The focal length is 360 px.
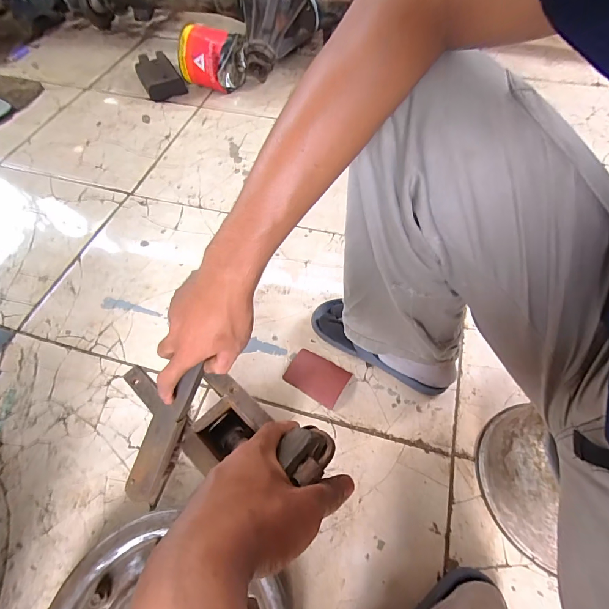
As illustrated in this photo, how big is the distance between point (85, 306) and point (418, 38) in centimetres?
72.1

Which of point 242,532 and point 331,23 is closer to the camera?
point 242,532

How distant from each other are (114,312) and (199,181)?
39.9 cm

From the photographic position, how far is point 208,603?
13.2cm

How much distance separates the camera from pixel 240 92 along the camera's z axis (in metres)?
1.123

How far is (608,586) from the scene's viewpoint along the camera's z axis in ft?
0.746

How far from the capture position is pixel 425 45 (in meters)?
0.216

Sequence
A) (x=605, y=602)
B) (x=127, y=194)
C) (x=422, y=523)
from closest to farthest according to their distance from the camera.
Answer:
(x=605, y=602)
(x=422, y=523)
(x=127, y=194)

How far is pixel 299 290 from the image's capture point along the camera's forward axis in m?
0.716

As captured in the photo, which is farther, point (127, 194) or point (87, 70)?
point (87, 70)

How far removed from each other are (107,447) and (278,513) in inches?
19.57

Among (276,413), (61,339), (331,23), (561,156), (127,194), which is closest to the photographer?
(561,156)

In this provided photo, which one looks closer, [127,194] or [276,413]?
[276,413]

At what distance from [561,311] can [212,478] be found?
31.8 centimetres

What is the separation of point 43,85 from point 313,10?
0.865m

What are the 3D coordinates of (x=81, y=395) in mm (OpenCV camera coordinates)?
(-381, 156, 611)

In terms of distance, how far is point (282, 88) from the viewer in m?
1.160

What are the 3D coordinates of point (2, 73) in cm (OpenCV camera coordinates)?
(-95.9, -73.6, 113.6)

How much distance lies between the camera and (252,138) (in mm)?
1006

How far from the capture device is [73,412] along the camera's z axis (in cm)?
59.9

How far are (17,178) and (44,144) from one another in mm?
119

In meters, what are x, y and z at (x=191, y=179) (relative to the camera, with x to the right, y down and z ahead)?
(-0.286, -0.316, 0.902)

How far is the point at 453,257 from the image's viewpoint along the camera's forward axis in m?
0.328
